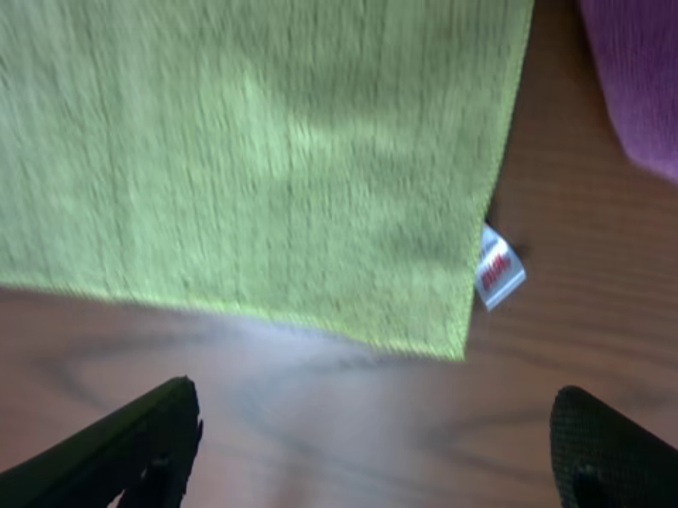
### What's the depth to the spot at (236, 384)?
22.1 cm

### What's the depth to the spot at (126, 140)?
17.9 cm

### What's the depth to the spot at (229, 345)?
21.2 cm

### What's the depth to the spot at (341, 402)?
21.6 cm

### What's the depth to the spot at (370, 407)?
21.4 cm

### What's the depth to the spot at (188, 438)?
9.4 cm

